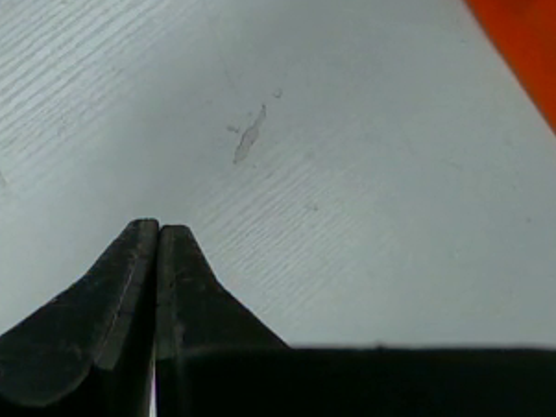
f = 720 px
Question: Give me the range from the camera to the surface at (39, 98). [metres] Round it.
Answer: The depth is 0.30m.

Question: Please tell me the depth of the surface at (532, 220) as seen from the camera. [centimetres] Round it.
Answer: Maybe 36cm.

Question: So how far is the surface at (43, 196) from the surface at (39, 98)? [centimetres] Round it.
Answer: I get 4cm.

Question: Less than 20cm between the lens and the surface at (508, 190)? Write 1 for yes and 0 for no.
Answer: 0

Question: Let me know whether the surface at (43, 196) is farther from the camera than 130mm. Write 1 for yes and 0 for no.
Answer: 1

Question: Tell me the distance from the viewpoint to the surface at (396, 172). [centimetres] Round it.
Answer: I'd estimate 34cm.

